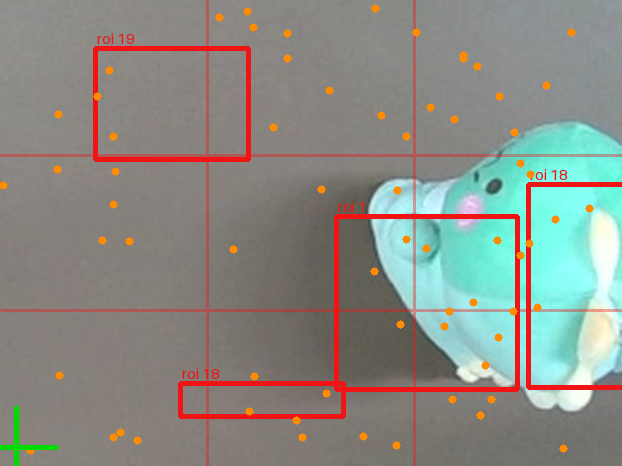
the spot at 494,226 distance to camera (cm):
44
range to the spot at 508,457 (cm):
63
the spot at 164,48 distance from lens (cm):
56
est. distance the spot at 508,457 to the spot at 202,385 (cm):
21
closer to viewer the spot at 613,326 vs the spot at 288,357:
spot at 613,326
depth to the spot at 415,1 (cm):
58
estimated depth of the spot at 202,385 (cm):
59
